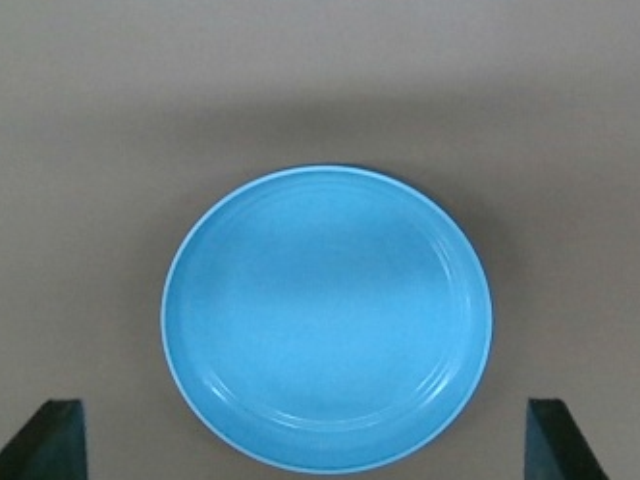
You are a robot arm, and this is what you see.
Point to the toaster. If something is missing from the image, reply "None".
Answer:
None
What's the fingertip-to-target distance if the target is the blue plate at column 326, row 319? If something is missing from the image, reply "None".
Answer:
Approx. 30.5 cm.
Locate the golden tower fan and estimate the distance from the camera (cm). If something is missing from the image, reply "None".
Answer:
None
